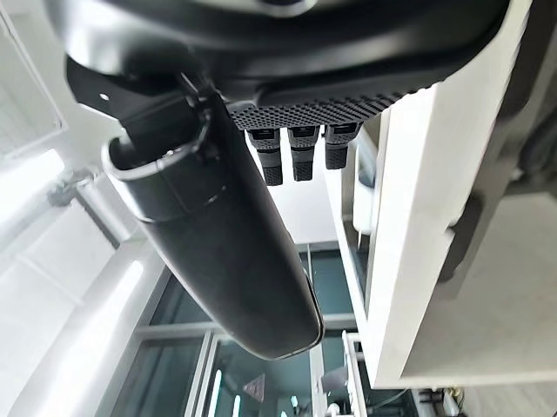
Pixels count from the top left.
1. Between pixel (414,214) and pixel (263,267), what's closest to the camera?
pixel (263,267)
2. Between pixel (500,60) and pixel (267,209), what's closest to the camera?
pixel (267,209)
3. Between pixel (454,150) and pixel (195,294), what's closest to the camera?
pixel (195,294)
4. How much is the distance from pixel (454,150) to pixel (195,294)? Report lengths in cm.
25.1cm
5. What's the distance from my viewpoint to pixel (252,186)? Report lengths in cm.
6.0cm
